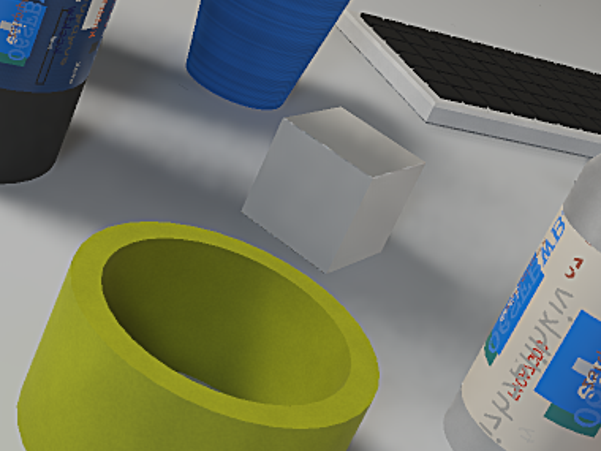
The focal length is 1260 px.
Input: the depth at point x=483, y=128?
Output: 74.4 centimetres.
Input: Depth comparison between the cube near x=331, y=187 and the keyboard near x=573, y=108: which is farther?
Output: The keyboard.
Input: I'd like the distance from the camera to point x=152, y=325.
Output: 40.2 centimetres.
Input: Guess how far point x=378, y=260 is from the lens.
Output: 54.6 centimetres.
Input: is point x=397, y=358 nearer to camera compared to point x=245, y=442
Output: Nope.
